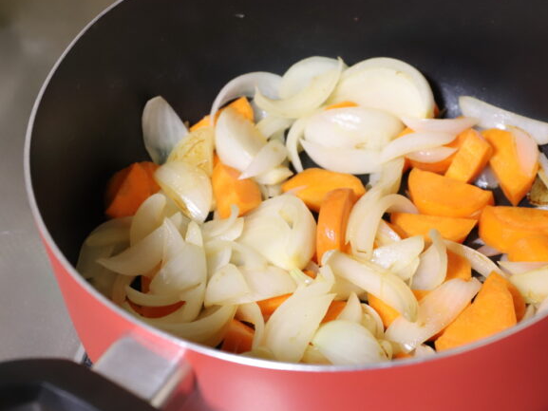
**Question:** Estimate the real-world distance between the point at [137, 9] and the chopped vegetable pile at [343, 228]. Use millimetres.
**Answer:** 111 mm or so.

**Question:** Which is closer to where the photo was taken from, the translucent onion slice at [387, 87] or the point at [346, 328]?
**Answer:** I'd say the point at [346, 328].

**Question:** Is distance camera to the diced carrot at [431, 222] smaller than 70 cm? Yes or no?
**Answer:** Yes

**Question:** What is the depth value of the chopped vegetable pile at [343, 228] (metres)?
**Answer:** Its depth is about 0.443 m.

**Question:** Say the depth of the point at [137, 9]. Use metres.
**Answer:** About 0.458 m.

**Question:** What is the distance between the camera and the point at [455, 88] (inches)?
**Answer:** The camera is 19.5 in from the point at [455, 88].

